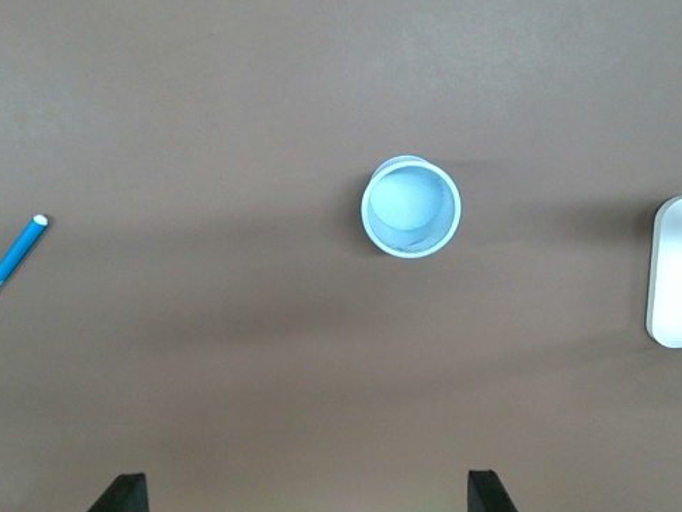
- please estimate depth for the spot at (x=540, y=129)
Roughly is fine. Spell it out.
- Fifty-six centimetres.
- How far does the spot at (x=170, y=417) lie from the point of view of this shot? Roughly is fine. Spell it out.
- Sixty-seven centimetres.
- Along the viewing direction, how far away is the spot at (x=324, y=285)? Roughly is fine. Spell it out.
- Sixty-two centimetres.
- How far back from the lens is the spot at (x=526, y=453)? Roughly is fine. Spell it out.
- Sixty-five centimetres.
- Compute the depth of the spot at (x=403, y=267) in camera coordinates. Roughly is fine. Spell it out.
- Sixty-one centimetres.
